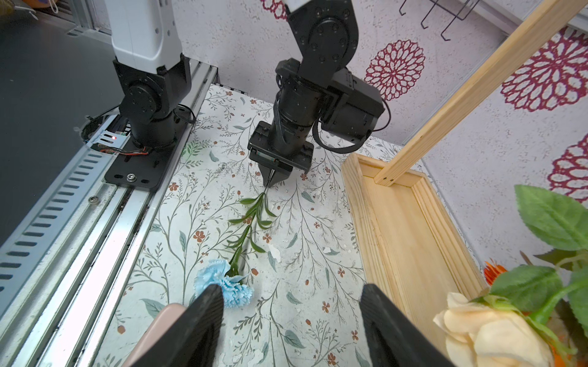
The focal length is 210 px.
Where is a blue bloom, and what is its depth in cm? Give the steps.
Pixel: (237, 293)
Edges: (196, 275), (253, 291)
Span in the image = sqrt((253 - 196)^2 + (291 - 275)^2) = 59 px
Actual span ≈ 7.1 cm
Distance from the camera = focal length * actual span / span in the image = 210 * 7.1 / 59 = 25.3 cm
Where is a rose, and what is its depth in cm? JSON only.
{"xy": [493, 338], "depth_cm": 16.1}
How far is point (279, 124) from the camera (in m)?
0.280
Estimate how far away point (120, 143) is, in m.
0.349
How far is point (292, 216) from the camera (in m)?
0.389
